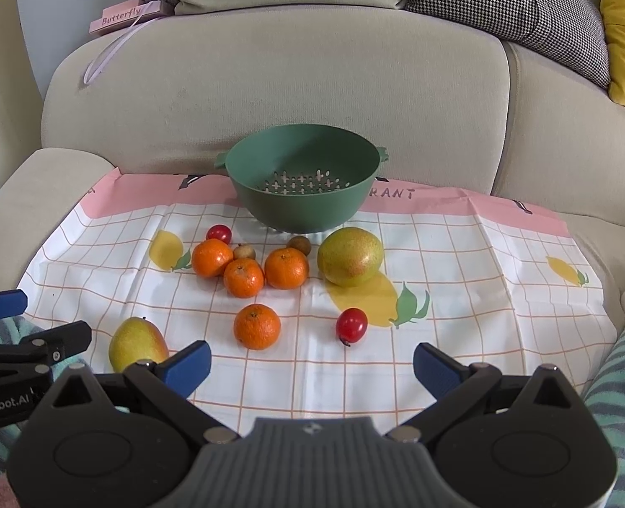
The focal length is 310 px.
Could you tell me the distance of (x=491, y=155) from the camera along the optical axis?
48.3 centimetres

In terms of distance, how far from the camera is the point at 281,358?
29.5cm

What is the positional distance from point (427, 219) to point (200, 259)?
30.4 centimetres

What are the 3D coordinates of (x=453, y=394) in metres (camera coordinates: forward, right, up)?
(0.070, 0.037, -0.036)

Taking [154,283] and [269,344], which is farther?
[154,283]

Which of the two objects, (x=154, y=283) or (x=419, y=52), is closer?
(x=154, y=283)

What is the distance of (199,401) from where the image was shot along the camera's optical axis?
0.27 meters

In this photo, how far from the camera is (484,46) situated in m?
0.40

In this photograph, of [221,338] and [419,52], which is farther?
[419,52]

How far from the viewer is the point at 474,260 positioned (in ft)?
1.20

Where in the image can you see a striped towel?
(624, 386)

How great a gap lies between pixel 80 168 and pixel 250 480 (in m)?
0.67

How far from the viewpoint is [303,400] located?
269 mm

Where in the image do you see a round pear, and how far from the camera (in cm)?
(350, 256), 31.2 cm

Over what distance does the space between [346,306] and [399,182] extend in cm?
26.5

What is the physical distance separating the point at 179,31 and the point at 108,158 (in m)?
0.29

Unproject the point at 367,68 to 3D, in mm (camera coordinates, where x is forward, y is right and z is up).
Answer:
(430, 85, 294)

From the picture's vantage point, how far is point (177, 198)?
446 mm

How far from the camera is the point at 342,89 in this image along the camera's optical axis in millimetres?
447

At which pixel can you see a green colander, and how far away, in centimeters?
(303,185), 47.7 centimeters

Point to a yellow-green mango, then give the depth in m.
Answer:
(137,343), 0.248 m
